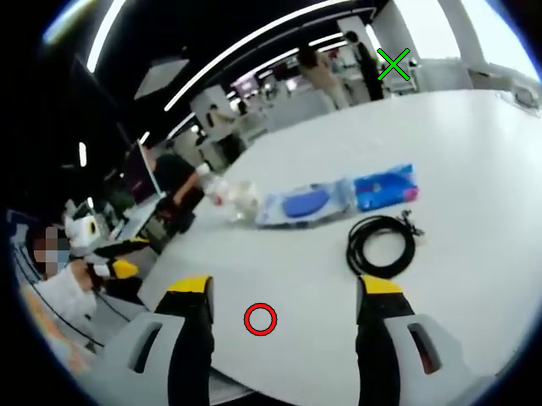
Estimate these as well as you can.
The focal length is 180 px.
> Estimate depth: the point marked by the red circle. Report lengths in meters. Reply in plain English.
The depth is 0.23 m.
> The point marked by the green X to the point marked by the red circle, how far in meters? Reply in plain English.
Roughly 3.56 m.
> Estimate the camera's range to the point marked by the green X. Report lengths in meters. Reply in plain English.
I'd say 1.95 m.
